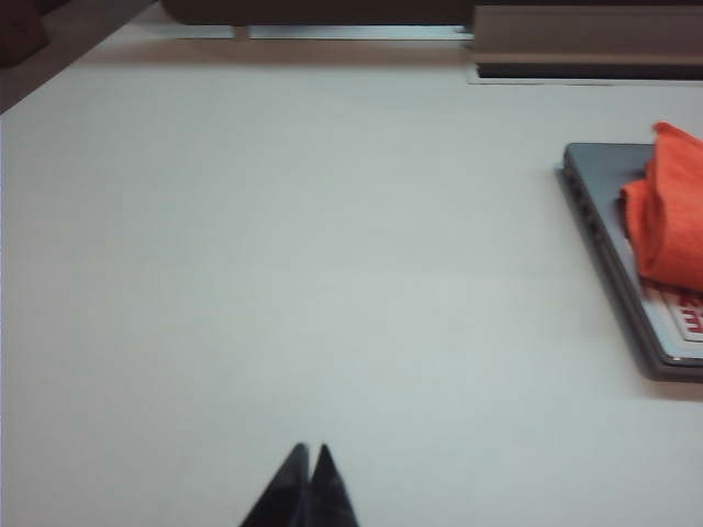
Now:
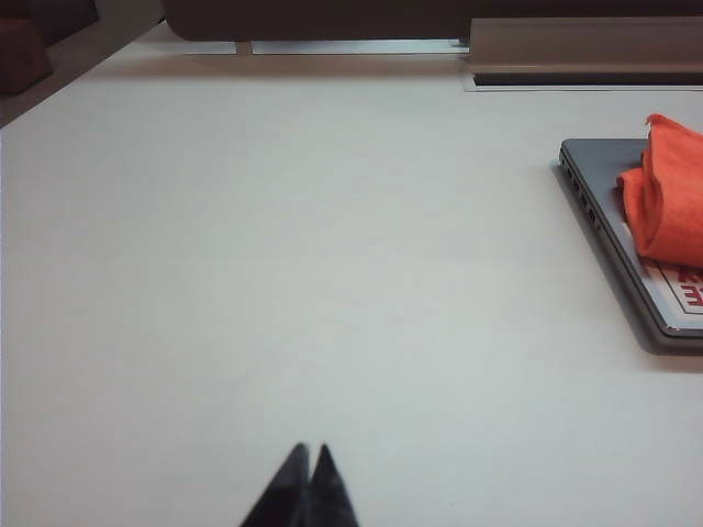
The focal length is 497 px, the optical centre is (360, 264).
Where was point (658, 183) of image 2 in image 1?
[662, 201]
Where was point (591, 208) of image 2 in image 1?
[593, 219]
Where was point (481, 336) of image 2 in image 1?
[479, 358]
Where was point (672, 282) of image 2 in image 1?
[672, 306]
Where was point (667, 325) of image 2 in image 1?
[665, 353]
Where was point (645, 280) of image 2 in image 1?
[645, 303]
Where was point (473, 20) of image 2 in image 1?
[477, 7]
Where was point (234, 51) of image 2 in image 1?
[231, 35]
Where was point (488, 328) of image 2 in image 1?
[485, 349]
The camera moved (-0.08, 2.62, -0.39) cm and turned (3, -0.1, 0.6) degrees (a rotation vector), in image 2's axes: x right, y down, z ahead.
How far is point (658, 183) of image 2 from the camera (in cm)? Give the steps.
In image 1: (662, 201)
Lens distortion: small
With the camera's turn undone = (662, 201) rotated by (-3, 0.1, -0.6) degrees = (661, 224)
Shift in y = 224 - 183 = 41 px
Pixels from centre = 224 - 264 = -40 px
Depth = (focal length * move down - pixels from centre * move ahead) / shift = (497 * 2.62 - (-40) * (-0.39)) / 41 = (1302.14 - 15.6) / 41 = 1286.54 / 41 = 31.4 cm
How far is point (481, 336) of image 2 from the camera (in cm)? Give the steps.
In image 1: (479, 358)
Lens distortion: small
With the camera's turn undone = (479, 358) rotated by (-3, 0.1, -0.6) degrees = (482, 384)
Shift in y = 384 - 336 = 48 px
Pixels from centre = 384 - 264 = 120 px
Depth = (focal length * move down - pixels from centre * move ahead) / shift = (497 * 2.62 - 120 * (-0.39)) / 48 = (1302.14 - (-46.8)) / 48 = 1348.94 / 48 = 28.1 cm
